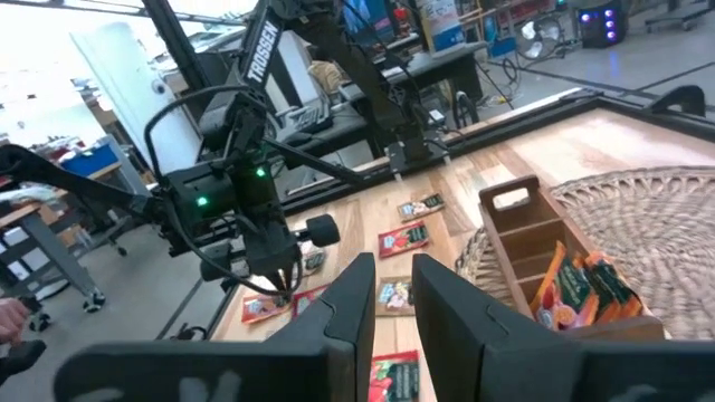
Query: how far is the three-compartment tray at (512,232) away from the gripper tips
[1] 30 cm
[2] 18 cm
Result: 1
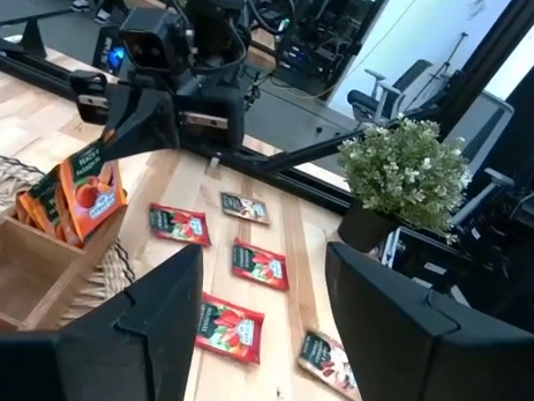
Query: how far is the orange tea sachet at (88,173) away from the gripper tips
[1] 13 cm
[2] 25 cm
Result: 2
